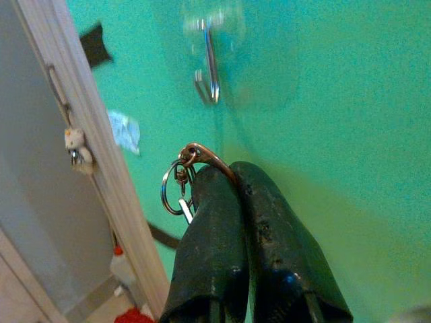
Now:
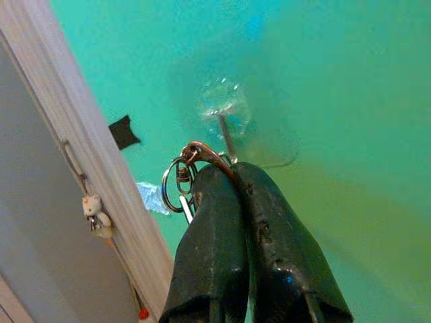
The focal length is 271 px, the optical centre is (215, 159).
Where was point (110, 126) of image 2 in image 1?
[80, 37]
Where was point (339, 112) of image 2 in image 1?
[364, 40]
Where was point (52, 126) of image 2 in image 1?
[37, 45]
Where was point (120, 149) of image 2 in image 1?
[91, 66]
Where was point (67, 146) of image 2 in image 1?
[51, 70]
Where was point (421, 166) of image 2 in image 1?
out of view
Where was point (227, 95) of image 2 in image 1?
[219, 3]
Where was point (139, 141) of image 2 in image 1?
[112, 60]
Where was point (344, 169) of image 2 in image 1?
[351, 123]
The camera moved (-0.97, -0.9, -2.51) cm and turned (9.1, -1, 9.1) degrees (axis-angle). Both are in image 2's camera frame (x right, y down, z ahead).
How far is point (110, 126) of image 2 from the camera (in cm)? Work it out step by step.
Match in image 1: (80, 37)
Lens distortion: small
Corrected for the turn = (80, 37) rotated by (-9.1, 1, -9.1) degrees = (79, 107)
Parallax in x = 79 − 110 = -31 px
Pixels from centre = 79 − 215 = -136 px
Depth = (focal length × move right − pixels from centre × move ahead) / parallax = (271 × (-0.97) − (-136) × (-2.51)) / (-31) = (-262.87 − 341.36) / (-31) = -604.23 / (-31) = 19.5 cm
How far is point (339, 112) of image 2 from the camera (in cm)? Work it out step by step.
Match in image 1: (364, 40)
Lens distortion: small
Corrected for the turn = (364, 40) rotated by (-9.1, 1, -9.1) degrees = (345, 67)
Parallax in y = 67 − 112 = -45 px
Pixels from centre = 67 − 159 = -92 px
Depth = (focal length × move down − pixels from centre × move ahead) / parallax = (271 × (-0.9) − (-92) × (-2.51)) / (-45) = (-243.9 − 230.92) / (-45) = -474.82 / (-45) = 10.6 cm
